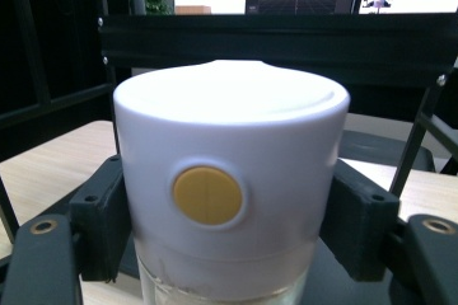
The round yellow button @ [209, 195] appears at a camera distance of 5.9 centimetres.
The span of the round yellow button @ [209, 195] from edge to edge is 1.5 centimetres.
